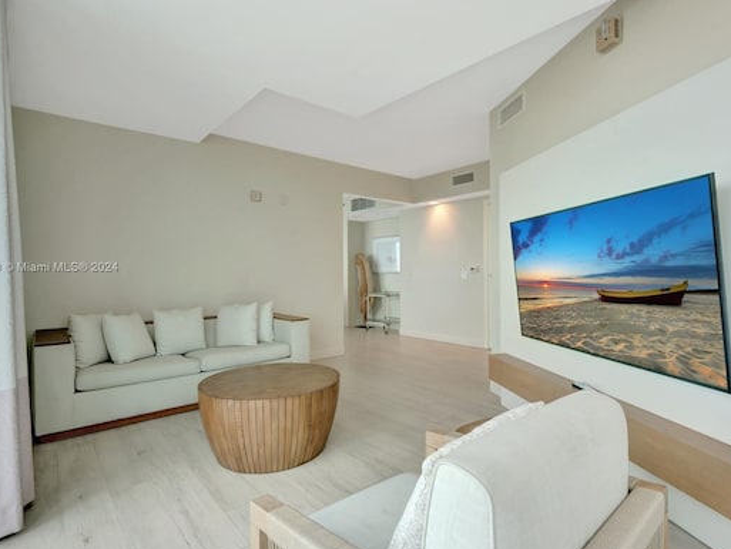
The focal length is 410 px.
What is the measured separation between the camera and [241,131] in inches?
184

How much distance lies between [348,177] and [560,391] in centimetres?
445

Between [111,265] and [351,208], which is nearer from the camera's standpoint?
[111,265]

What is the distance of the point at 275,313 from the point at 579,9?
4336 mm

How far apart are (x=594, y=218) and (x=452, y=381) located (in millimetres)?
2711

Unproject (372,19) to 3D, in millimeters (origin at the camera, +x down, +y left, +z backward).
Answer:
(-1389, -44, -2200)

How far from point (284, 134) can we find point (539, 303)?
3.41 metres

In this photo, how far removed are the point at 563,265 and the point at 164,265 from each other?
3.91m

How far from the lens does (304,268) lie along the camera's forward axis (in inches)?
220

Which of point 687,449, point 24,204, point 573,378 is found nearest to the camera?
point 687,449

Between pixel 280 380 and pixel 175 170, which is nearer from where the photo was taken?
pixel 280 380

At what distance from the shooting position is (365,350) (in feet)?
21.0

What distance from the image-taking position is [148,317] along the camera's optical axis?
437 centimetres

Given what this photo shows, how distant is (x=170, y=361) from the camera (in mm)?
3691

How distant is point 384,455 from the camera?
8.94 feet

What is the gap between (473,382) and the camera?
438cm

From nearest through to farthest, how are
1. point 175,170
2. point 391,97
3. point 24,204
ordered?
point 391,97 → point 24,204 → point 175,170

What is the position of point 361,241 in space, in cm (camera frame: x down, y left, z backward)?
(-77, 7, -959)

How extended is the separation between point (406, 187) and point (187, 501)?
5608 mm

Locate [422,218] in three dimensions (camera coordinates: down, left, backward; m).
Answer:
(-1.01, -1.05, -7.33)

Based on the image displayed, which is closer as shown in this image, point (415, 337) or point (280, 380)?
point (280, 380)

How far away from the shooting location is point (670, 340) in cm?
180

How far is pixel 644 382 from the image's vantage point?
6.66ft
